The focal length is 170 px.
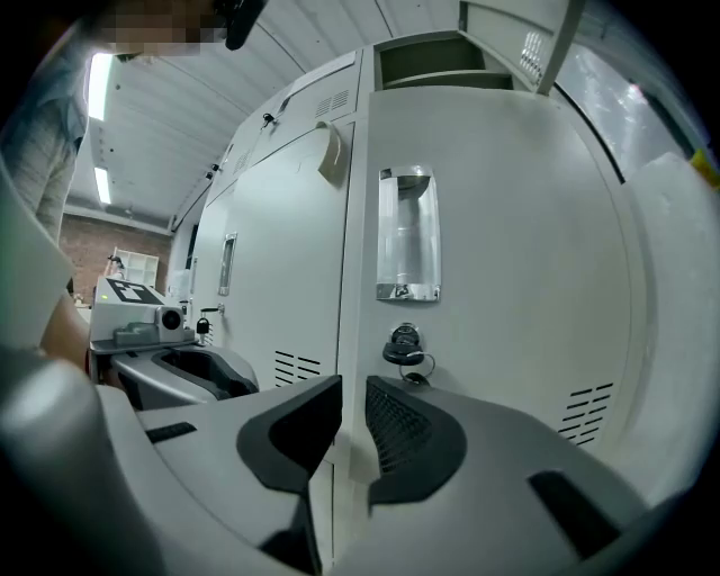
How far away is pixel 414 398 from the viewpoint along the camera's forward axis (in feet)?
0.244

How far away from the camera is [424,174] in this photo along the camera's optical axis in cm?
12.7

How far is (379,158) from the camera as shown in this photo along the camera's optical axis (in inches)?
5.75

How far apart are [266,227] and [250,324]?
0.127 metres

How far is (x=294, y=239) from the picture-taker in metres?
0.174

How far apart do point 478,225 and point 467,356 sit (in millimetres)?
98

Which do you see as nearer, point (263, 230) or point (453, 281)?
point (453, 281)

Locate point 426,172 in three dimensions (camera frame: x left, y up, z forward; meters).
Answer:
(-0.063, 0.108, 0.126)

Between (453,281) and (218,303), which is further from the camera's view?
(218,303)

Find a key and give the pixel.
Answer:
(404, 347)

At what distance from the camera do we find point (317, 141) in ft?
0.581

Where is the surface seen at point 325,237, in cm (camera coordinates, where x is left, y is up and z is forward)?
(2.9, 5.3, 15.7)

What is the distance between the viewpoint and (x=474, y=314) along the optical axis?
10.7 cm

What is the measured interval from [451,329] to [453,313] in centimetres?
1.2

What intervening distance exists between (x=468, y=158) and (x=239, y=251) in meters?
0.306

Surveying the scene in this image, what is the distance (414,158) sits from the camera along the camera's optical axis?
0.432 feet

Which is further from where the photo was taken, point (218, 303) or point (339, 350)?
point (218, 303)

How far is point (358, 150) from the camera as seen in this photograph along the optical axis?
5.98 inches
